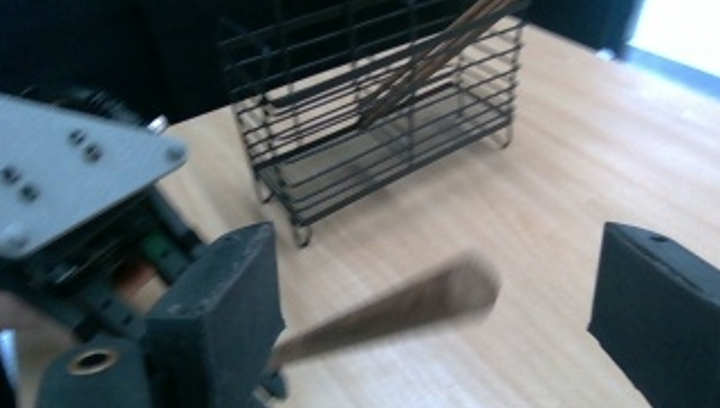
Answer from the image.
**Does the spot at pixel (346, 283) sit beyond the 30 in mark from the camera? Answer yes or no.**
no

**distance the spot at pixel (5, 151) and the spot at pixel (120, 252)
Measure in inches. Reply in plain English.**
Approximately 2.4 in.

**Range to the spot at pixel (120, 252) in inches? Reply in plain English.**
The depth is 8.2 in.

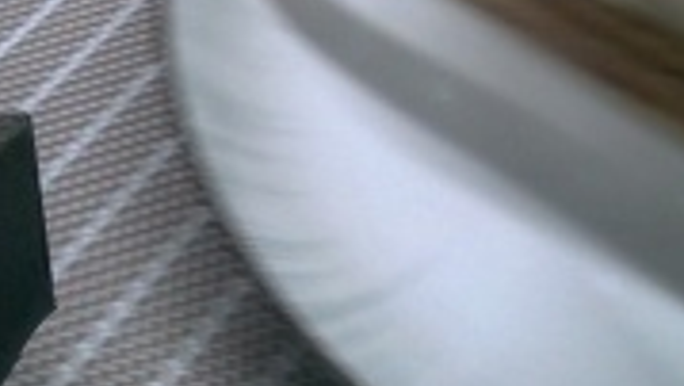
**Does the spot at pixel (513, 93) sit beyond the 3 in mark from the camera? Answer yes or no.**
yes

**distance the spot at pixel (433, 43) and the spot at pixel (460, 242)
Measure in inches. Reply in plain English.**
Approximately 1.5 in.

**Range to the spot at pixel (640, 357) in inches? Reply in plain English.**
The depth is 4.8 in.

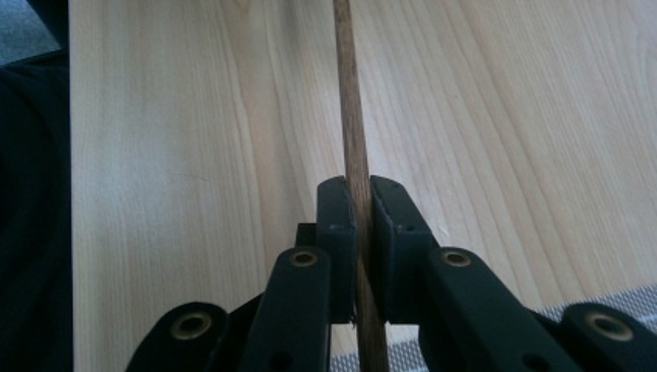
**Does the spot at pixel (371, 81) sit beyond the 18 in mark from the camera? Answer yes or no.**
no

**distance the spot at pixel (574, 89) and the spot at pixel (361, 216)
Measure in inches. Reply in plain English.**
Approximately 7.1 in.

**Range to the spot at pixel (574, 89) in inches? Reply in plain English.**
The depth is 7.6 in.

